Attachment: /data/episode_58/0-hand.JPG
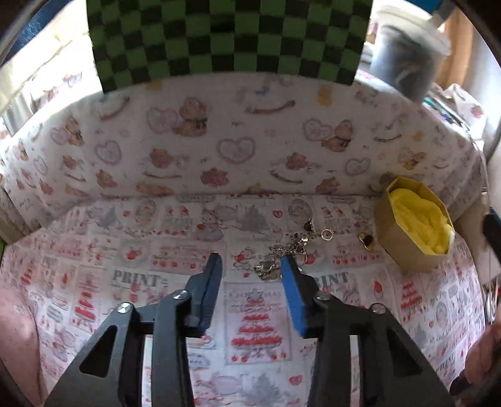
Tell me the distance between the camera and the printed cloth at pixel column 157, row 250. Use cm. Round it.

17 centimeters

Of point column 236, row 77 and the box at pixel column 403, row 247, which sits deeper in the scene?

The box at pixel column 403, row 247

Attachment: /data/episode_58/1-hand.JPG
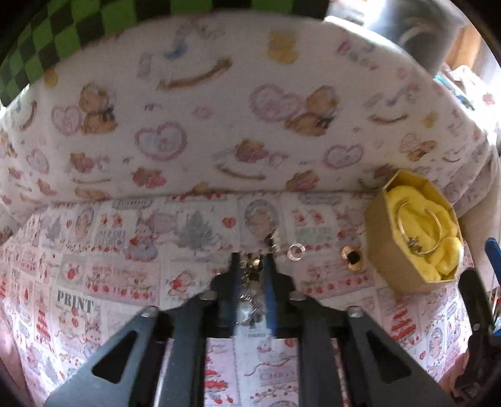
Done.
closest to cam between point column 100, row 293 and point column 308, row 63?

Point column 308, row 63

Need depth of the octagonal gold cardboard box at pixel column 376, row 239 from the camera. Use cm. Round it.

14 centimeters

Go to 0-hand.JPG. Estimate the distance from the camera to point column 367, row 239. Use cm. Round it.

19 centimeters

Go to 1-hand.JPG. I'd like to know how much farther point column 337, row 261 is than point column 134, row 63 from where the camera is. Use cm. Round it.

8 centimeters

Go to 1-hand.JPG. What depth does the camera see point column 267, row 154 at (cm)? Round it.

13 centimeters

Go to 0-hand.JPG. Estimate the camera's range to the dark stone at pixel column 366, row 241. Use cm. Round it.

18 centimeters

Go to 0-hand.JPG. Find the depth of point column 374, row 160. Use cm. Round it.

18 centimeters

